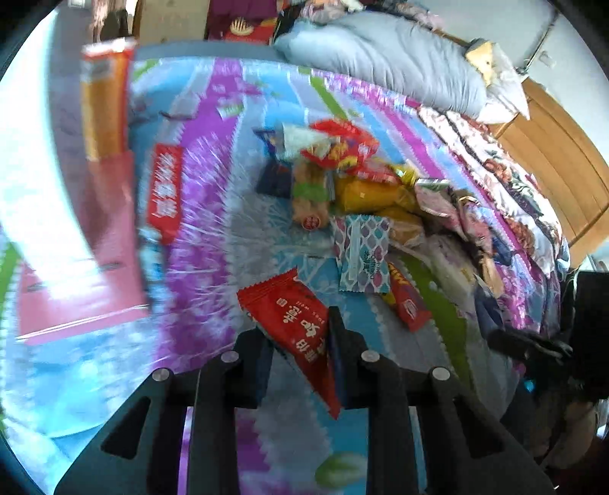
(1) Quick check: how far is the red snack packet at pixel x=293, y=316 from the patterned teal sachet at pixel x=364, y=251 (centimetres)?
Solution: Straight line: 11.1 centimetres.
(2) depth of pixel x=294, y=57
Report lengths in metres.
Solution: Depth: 0.579 metres.
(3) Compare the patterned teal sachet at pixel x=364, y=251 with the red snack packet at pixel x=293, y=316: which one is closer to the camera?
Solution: Going with the red snack packet.
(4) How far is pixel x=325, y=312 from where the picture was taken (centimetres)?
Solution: About 10.7 centimetres.
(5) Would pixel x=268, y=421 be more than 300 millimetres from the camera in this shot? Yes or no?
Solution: No
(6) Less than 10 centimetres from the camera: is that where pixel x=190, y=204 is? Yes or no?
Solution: No
